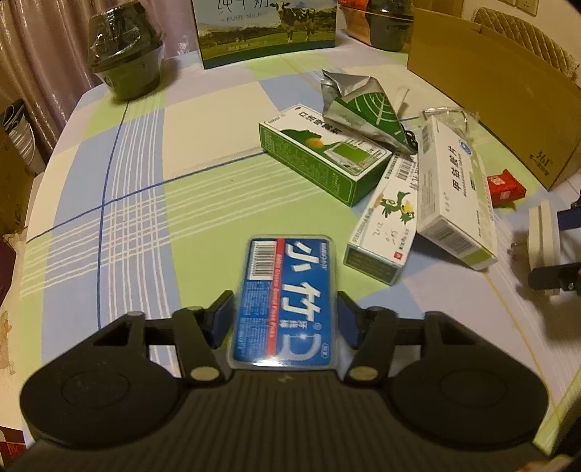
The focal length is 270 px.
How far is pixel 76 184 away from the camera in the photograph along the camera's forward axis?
23.9 cm

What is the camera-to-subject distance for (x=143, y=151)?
263 millimetres

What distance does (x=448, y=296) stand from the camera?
0.544 ft

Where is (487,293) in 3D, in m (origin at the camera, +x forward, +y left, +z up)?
(0.164, -0.152, -0.045)

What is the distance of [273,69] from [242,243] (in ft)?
1.043

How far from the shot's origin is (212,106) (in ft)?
1.013

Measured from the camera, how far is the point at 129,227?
0.206 meters

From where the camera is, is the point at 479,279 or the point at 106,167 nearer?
the point at 479,279

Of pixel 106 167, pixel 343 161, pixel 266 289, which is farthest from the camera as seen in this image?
pixel 106 167

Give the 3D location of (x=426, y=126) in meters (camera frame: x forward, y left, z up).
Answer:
(0.211, -0.125, 0.098)

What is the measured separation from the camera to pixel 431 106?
312 millimetres

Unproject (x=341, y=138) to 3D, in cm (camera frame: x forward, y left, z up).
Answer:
(21.8, -4.5, 8.1)

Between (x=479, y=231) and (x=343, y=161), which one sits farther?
(x=343, y=161)

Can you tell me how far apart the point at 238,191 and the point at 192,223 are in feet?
0.154

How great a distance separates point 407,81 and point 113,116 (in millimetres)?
460

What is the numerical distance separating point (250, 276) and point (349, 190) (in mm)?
102

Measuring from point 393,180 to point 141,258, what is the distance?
0.665 ft

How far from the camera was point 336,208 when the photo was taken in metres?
0.212

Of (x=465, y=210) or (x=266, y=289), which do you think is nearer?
(x=266, y=289)

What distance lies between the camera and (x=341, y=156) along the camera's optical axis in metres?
0.204

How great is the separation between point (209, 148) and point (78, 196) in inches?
6.15

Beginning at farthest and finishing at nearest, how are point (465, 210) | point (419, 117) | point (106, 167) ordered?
point (419, 117) → point (106, 167) → point (465, 210)

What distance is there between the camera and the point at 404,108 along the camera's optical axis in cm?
30.4
